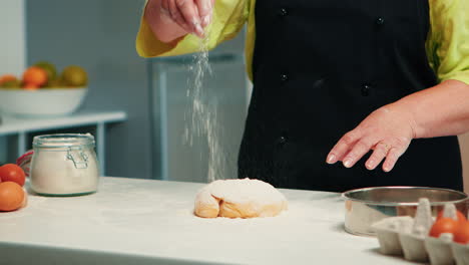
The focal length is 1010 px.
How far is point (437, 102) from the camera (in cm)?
176.2
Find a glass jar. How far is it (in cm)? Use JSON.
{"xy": [64, 165], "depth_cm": 175.9}
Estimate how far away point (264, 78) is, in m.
2.066
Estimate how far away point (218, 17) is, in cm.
209.1
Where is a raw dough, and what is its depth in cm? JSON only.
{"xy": [240, 200], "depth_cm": 158.9}
